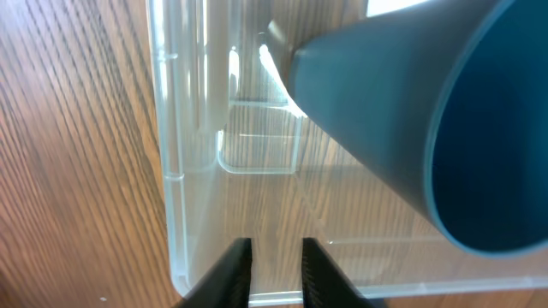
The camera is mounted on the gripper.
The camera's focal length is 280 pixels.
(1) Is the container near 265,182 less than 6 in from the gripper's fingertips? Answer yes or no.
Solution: No.
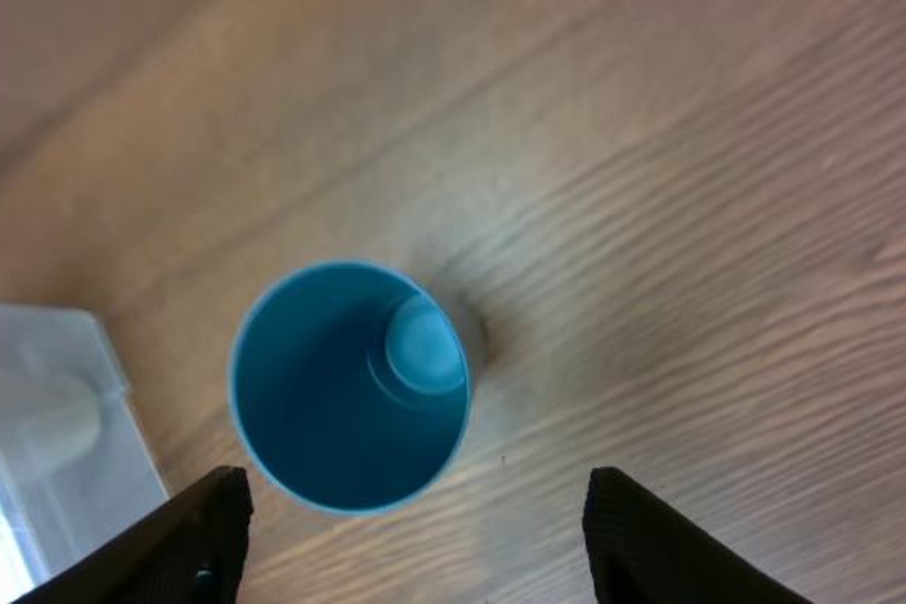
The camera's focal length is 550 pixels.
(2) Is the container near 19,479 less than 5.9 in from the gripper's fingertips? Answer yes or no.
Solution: No.
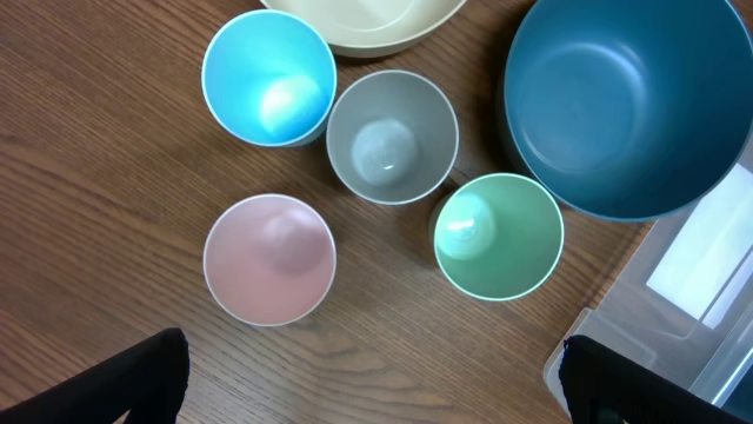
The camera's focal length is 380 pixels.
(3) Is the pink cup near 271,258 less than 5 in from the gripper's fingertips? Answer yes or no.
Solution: No.
